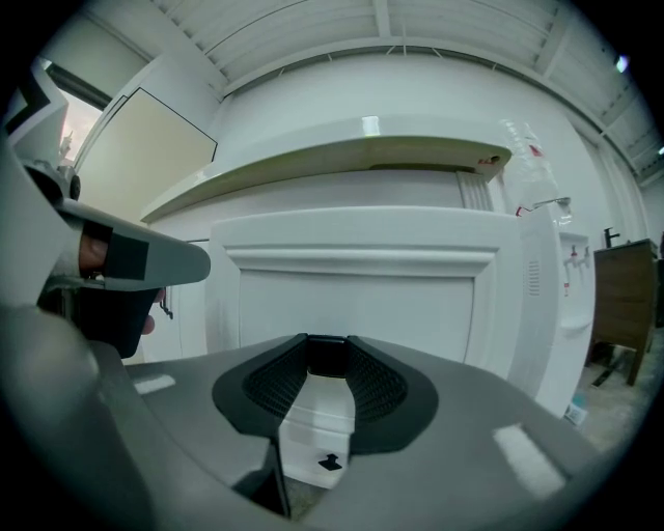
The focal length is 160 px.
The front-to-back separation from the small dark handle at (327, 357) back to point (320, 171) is 4.3 in.
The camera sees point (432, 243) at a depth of 4.5 in.
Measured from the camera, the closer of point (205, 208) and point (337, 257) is point (337, 257).
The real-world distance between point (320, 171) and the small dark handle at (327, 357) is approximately 9.2 in.
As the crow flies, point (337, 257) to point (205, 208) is 13.3 in.
